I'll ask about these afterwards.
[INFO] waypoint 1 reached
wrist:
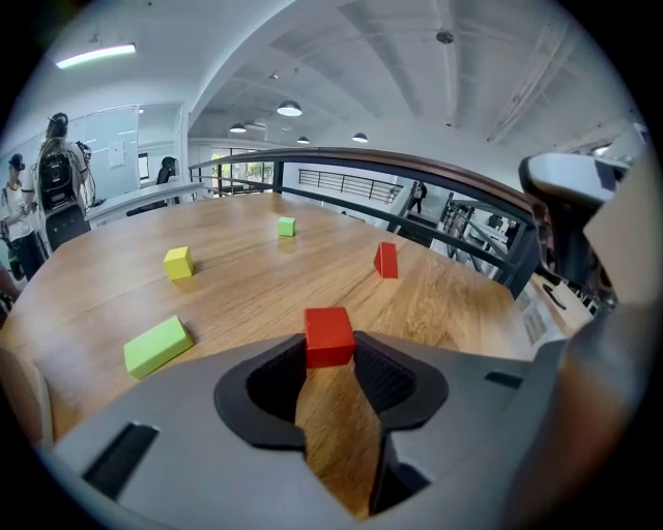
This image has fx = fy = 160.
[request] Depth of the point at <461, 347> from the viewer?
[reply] 5.0 inches
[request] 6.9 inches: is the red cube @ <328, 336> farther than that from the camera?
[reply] Nope
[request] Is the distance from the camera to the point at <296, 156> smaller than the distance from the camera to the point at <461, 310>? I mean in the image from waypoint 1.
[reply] Nope
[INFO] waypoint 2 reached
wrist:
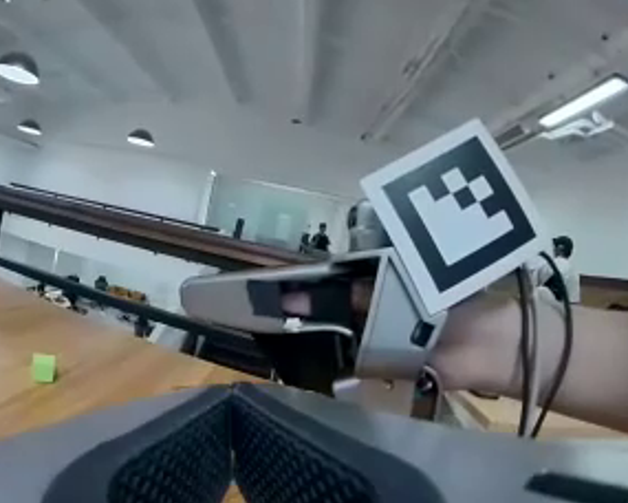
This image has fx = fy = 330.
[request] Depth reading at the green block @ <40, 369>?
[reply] 13.4 inches
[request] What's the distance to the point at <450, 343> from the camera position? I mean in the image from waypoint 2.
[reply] 7.0 inches
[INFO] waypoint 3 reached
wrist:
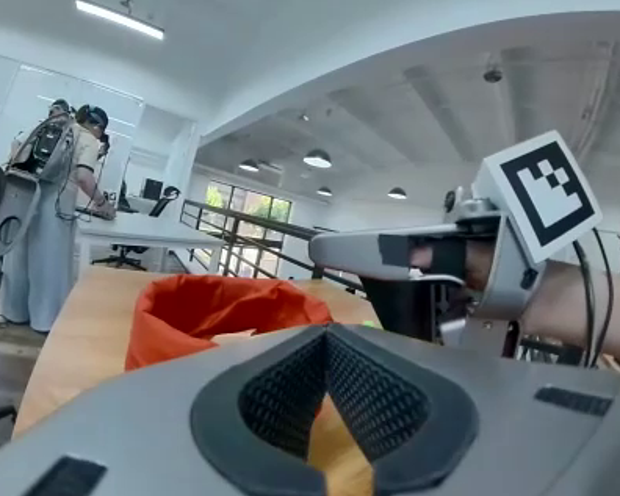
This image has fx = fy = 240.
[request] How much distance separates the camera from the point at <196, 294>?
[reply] 10.2 inches
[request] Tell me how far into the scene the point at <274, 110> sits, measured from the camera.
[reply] 86.7 inches
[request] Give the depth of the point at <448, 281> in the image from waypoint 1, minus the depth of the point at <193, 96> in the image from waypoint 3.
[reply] -120.3 inches
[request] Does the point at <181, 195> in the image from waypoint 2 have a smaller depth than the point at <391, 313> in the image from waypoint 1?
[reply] Nope
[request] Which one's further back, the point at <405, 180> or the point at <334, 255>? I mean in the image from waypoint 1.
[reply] The point at <405, 180>
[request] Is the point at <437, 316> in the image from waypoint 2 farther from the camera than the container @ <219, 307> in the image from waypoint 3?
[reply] Nope
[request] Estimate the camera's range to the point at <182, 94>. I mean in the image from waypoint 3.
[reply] 125.0 inches
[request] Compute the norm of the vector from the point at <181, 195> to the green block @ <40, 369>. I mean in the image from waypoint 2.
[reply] 218.5 inches
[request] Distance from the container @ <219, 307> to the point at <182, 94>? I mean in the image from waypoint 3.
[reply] 172.7 inches
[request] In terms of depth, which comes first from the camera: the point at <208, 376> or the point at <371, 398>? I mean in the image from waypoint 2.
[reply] The point at <371, 398>
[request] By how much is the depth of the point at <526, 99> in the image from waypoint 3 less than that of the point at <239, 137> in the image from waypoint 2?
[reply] 130.8 inches
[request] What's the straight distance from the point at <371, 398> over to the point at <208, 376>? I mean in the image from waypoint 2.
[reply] 18.7 inches
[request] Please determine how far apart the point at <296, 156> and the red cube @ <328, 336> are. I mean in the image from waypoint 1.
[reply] 34.3 inches
